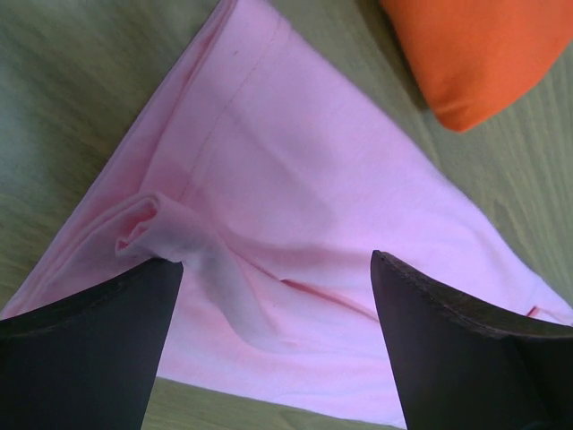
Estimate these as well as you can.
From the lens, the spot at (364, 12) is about 14.7 cm away.
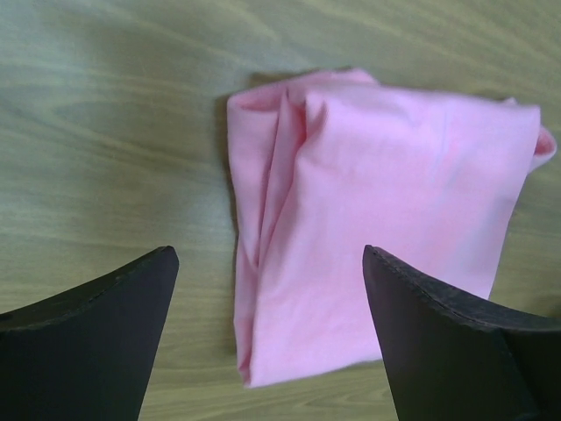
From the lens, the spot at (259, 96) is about 17.8 cm away.
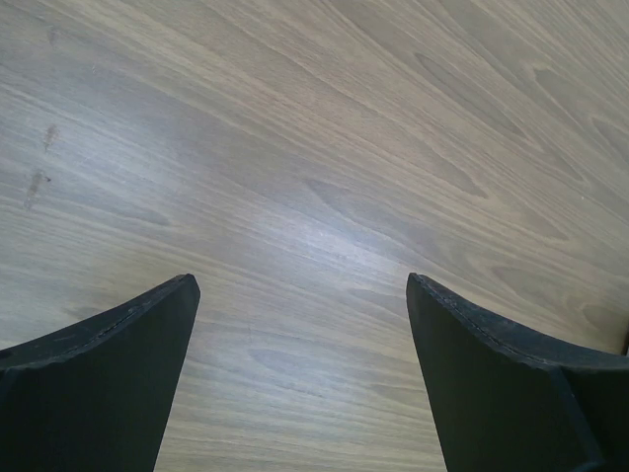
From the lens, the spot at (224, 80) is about 27.2 cm away.
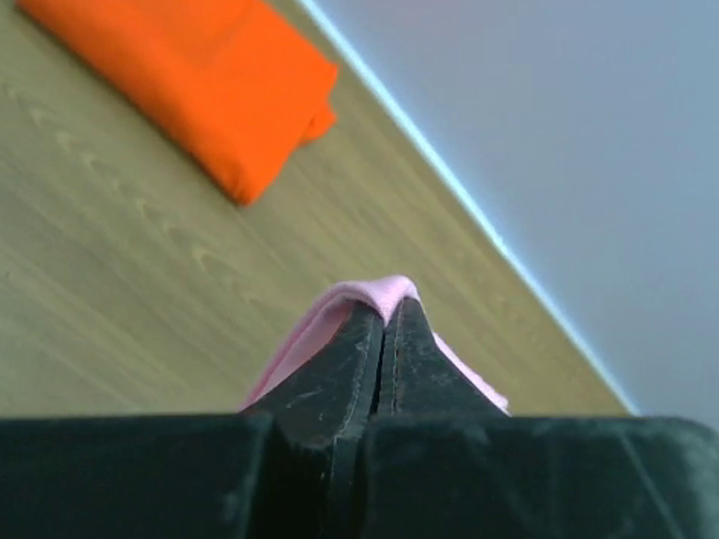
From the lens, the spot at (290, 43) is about 58.9 cm away.
